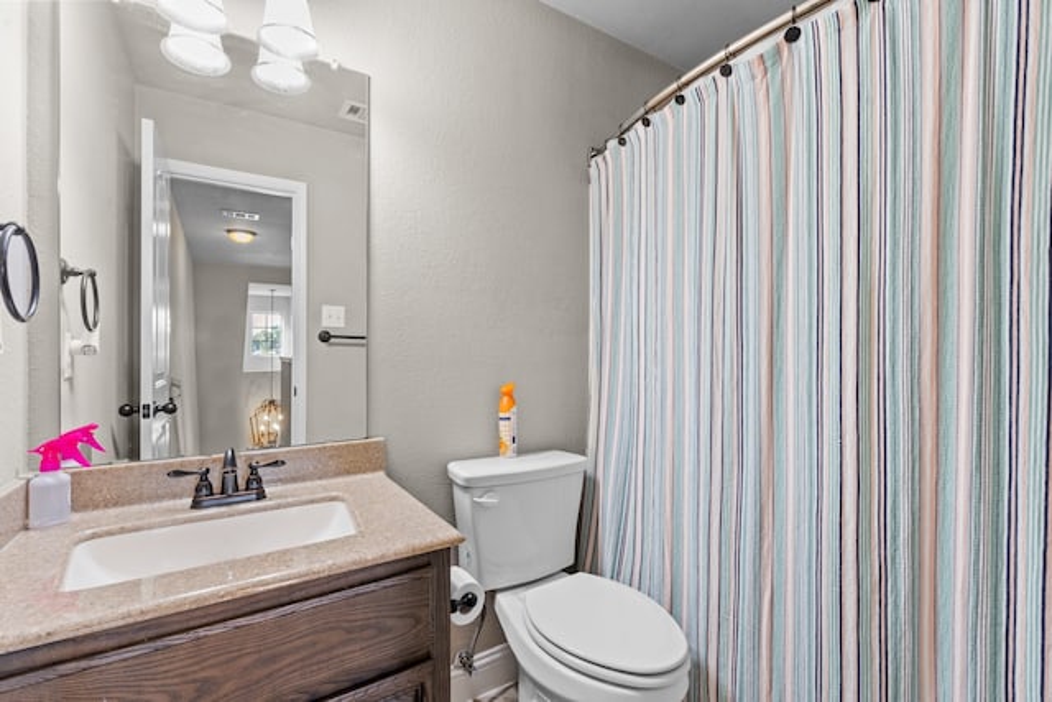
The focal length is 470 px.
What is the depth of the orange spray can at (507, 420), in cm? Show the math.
Opposite edges: (507, 382), (507, 457)
Actual size: about 25.4 cm
Size in the image = 457 - 382 = 75 px
Distance from the camera = focal length * actual size / size in the image = 470 * 25.4 / 75 = 159.2 cm
